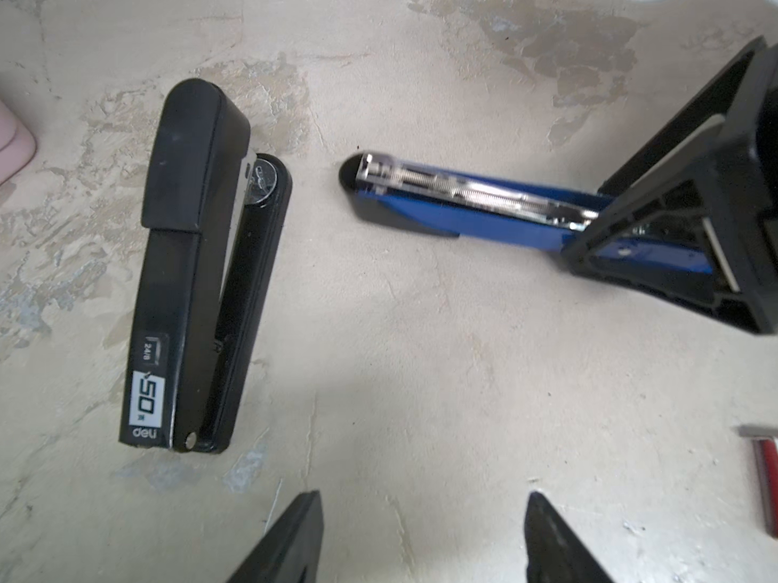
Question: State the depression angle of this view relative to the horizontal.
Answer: 69°

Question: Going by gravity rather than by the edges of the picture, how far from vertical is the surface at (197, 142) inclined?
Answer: 80°

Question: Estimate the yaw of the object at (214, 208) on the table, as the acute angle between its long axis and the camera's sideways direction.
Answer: 81°

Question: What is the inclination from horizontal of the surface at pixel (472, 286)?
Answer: 0°

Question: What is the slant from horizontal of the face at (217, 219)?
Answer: 89°

